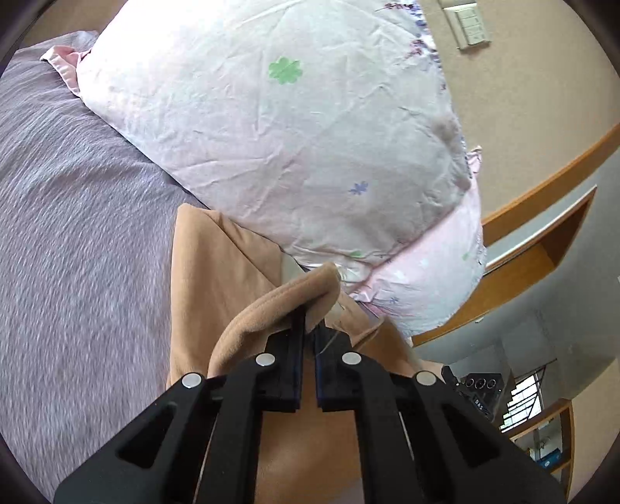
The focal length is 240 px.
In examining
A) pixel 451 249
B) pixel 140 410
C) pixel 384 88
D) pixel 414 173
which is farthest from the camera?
pixel 451 249

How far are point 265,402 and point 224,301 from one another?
11.8cm

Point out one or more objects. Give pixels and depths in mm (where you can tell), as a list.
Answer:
- wooden shelf (543, 248)
- switch panel (470, 23)
- purple bedspread (78, 232)
- tan garment (217, 279): 175 mm

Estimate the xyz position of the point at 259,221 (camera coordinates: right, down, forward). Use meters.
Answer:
(-0.051, -0.033, 0.241)

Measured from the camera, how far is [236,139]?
169mm

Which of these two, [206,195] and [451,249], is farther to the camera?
[451,249]

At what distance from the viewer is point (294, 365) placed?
0.260 ft

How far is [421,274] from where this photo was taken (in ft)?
1.532

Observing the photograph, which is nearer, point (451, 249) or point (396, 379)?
point (396, 379)

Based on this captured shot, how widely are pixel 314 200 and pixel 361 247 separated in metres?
0.124

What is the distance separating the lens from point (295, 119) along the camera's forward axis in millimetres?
172

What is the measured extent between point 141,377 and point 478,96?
1.998ft

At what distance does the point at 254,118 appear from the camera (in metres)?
0.162

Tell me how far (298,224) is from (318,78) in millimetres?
150

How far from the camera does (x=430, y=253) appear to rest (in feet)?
1.496

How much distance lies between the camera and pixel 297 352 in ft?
0.280

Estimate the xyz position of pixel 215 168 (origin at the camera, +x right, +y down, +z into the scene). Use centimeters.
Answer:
(-8.0, -7.2, 18.5)

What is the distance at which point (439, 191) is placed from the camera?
1.018ft
